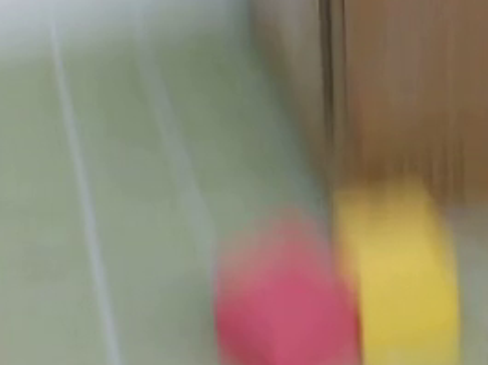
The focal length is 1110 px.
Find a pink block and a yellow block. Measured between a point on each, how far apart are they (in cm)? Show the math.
Pink block: pixel (288, 317), depth ≈ 39.3 cm
Yellow block: pixel (398, 279), depth ≈ 40.5 cm
Offset in the image plane ≈ 4.3 cm
Depth offset = 40.5 - 39.3 = 1.2 cm
Total distance = sqrt(offset in the image plane^2 + depth offset^2) = sqrt(4.3^2 + 1.2^2) = 4.5 cm
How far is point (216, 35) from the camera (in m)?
0.678
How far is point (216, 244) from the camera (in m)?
0.496
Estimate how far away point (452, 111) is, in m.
0.451
